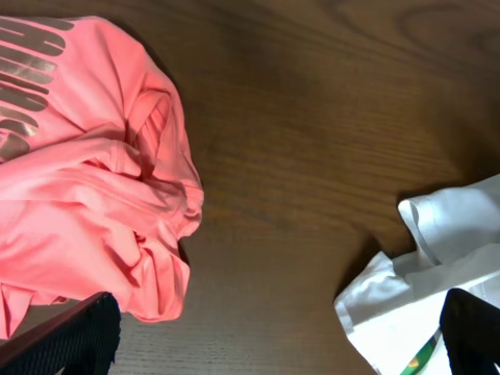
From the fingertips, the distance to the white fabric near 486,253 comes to 31.0 cm.
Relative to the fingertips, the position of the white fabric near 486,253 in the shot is higher.
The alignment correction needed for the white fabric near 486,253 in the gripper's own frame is 20.6 cm to the right and 12.7 cm down.
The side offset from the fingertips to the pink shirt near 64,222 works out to 15.1 cm to the left.
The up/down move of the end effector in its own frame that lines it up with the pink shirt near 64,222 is 5.7 cm down.
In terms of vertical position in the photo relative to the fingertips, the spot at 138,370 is further down.
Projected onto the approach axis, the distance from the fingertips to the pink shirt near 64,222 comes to 13.6 cm.
